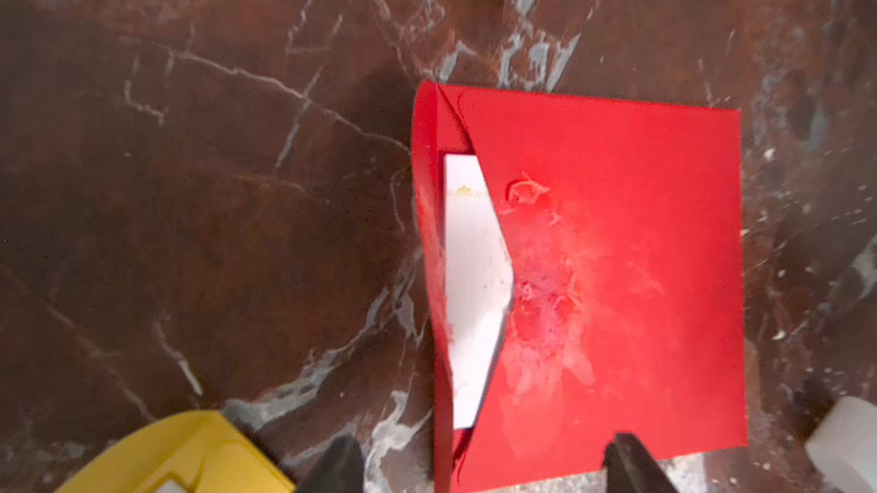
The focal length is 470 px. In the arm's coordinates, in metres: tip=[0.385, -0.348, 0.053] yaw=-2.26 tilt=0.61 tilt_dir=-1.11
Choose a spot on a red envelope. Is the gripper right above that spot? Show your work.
Red envelope: pixel (623, 283)
Going straight down, the gripper lands at: (448, 397)
Offset right in the image ≈ 0.057 m
Offset up in the image ≈ 0.027 m
Image right, in the arm's axes = (cos(yaw), sin(yaw)) = (cos(-2.26), sin(-2.26)) = (-0.636, -0.772)
Image up, in the arm's axes = (-sin(yaw), cos(yaw)) = (0.772, -0.636)
Move = offset right · image right + offset up · image up = 0.057 · (-0.636, -0.772) + 0.027 · (0.772, -0.636) = (-0.015, -0.061) m
Target = tip + move = (0.385, -0.348) + (-0.015, -0.061) = (0.370, -0.409) m
Length of the move = √((-0.015)² + (-0.061)²) = 0.063 m
Lined up (within 0.02 m)? 0.063 ≥ 0.02, so no
